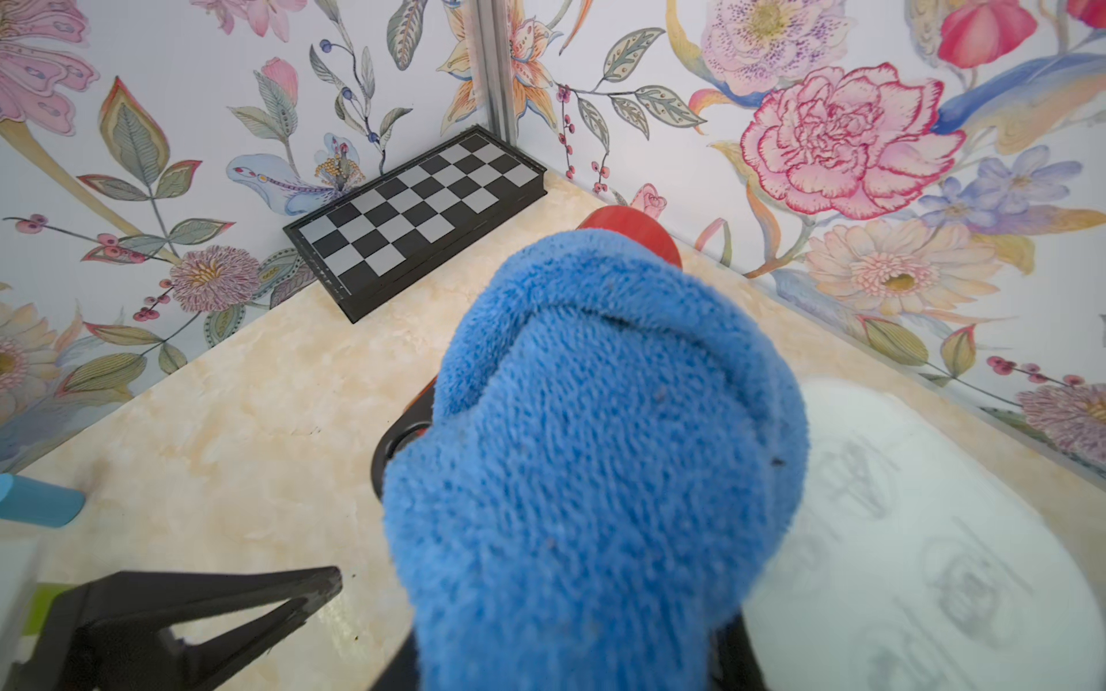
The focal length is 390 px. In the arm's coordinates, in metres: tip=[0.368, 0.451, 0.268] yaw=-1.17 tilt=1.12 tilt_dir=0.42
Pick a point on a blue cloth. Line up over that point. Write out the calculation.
Blue cloth: pixel (605, 586)
Spot straight below the gripper: (552, 620)
Error right in the picture ≈ 0.010 m
Error up in the picture ≈ -0.012 m (measured in the arm's xy plane; from this camera angle, the point appears above the landing spot)
Picture right, in the arm's axes = (cos(yaw), sin(yaw)) = (cos(-1.17), sin(-1.17)) = (0.390, -0.921)
Picture up, in the arm's axes = (-sin(yaw), cos(yaw)) = (0.921, 0.390)
Move = error right * picture right + error up * picture up = 0.010 * (0.390, -0.921) + (-0.012) * (0.921, 0.390) = (-0.007, -0.014) m
Goal = tip + move = (0.368, 0.451) + (-0.007, -0.014) = (0.361, 0.437) m
Length of the move = sqrt((-0.007)^2 + (-0.014)^2) = 0.016 m
Lined up before the move (within 0.02 m)? 0.016 < 0.02, so yes
